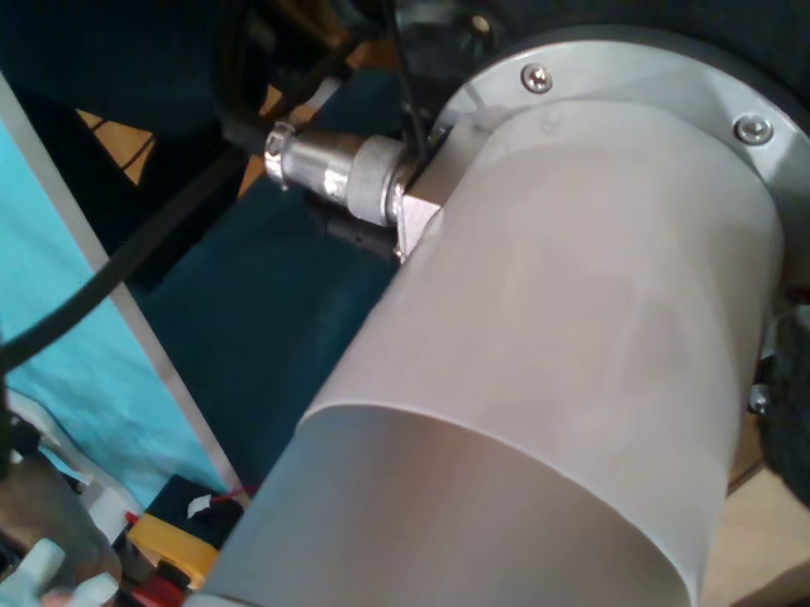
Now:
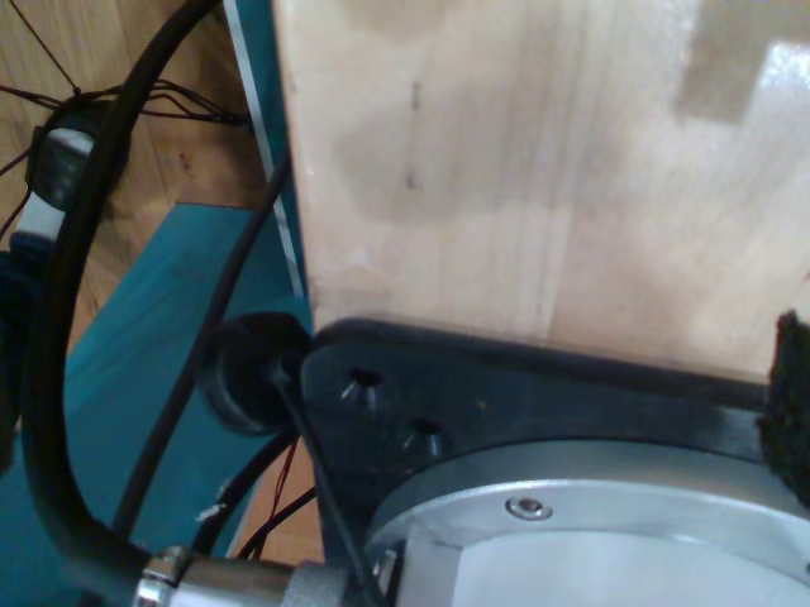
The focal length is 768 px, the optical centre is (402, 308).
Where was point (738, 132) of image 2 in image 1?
out of view
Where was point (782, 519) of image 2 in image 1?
[713, 80]
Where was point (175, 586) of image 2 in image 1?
[295, 135]
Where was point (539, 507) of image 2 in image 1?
[544, 78]
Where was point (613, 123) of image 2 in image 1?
out of view
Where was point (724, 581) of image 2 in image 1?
[664, 128]
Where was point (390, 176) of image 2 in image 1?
out of view
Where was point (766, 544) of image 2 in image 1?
[704, 112]
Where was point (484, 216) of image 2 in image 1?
out of view
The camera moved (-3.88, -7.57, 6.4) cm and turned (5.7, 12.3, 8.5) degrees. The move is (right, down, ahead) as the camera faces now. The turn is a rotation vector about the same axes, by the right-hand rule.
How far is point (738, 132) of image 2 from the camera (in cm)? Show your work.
Same point in image 1: out of view, so can't triangulate
Estimated depth ≈ 9.5 cm
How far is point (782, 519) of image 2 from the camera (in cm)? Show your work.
Same point in image 1: (713, 80)
Lens distortion: small
Without the rotation = (713, 80) rotated by (-5.7, -12.3, -8.5) degrees = (501, 143)
Disparity in y = 143 - 519 = -376 px
Pixels from centre = 143 - 308 = -165 px
Depth = (focal length * move down - pixels from centre * move ahead) / disparity = (768 * (-7.57) - (-165) * 6.4) / (-376) = (-5813.76 - (-1056)) / (-376) = -4757.76 / (-376) = 12.7 cm
